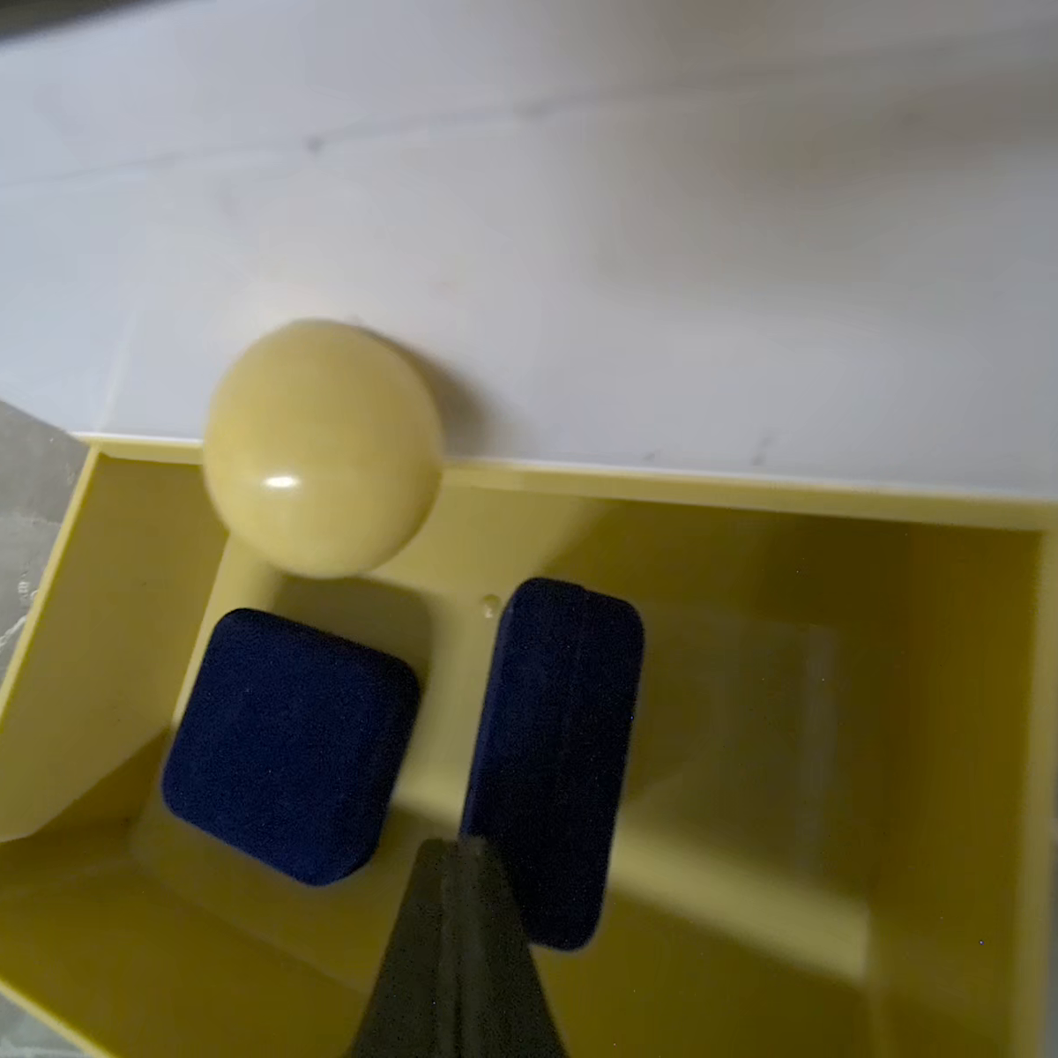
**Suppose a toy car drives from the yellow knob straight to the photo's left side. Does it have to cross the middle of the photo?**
no

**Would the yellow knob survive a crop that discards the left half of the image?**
no

